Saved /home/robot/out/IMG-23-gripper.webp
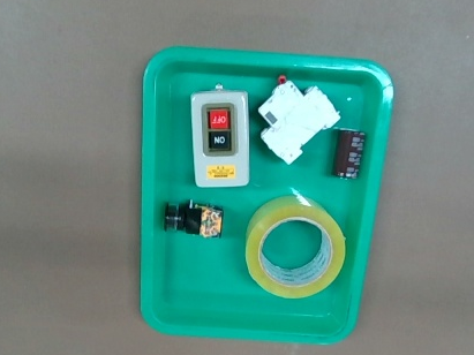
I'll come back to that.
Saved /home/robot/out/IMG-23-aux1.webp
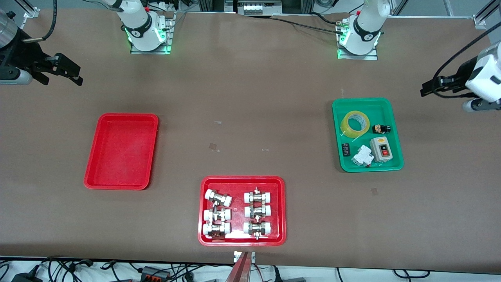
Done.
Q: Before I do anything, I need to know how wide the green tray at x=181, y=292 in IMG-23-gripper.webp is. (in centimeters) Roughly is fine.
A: I'd say 26 centimetres.
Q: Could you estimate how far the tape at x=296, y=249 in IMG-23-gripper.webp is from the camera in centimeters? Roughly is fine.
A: 54 centimetres from the camera.
